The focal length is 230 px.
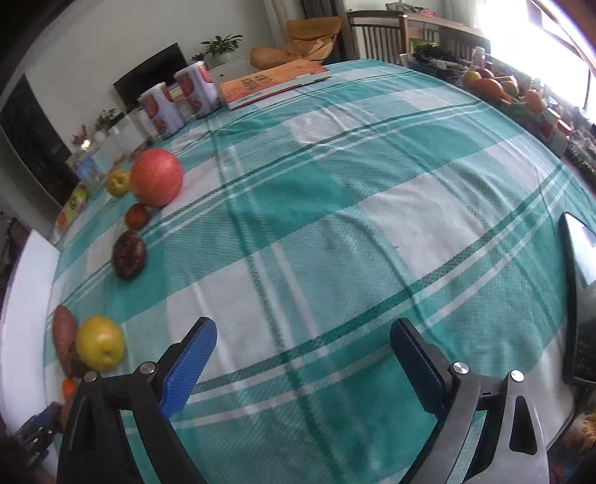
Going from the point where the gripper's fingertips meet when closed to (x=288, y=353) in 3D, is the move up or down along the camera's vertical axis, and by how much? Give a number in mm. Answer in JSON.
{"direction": "down", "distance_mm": 19}

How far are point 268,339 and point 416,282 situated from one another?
0.315 ft

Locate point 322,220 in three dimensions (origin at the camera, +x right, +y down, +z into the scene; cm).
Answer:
(1.6, -2.6, 16.6)

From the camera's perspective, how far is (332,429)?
95 millimetres

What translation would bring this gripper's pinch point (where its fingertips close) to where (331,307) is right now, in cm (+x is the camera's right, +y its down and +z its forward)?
(1.7, -0.6, 0.3)

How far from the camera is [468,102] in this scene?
22.9cm

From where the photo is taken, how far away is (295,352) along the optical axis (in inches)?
4.86

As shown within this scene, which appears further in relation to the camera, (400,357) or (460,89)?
(460,89)

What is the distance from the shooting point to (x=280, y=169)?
210 millimetres

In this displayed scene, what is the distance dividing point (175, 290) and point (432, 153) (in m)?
0.26

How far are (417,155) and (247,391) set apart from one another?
0.777 feet

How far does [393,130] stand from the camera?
0.21 metres

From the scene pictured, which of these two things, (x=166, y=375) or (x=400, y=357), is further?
(x=400, y=357)

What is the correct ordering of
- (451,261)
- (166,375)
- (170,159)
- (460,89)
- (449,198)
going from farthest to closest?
(460,89)
(170,159)
(449,198)
(451,261)
(166,375)

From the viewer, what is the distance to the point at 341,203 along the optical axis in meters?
0.17

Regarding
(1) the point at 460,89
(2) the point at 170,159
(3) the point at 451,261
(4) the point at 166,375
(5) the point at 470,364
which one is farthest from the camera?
(1) the point at 460,89

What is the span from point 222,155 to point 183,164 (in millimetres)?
73

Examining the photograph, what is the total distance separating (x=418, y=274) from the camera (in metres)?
0.13

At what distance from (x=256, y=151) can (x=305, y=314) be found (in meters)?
0.19

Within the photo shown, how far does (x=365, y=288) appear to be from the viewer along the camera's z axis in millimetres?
134

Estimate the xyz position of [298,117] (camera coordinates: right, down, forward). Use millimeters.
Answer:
(-4, -181, 261)

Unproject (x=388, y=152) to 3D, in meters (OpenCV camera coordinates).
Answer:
(0.083, -0.100, 0.193)

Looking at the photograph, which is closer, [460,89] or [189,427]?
[189,427]

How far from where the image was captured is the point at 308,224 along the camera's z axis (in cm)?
16.8

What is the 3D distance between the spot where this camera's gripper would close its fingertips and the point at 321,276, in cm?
3.1

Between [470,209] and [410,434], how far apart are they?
163mm

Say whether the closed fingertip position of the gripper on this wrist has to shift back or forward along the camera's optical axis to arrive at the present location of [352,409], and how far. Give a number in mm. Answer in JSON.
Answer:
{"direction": "back", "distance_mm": 30}
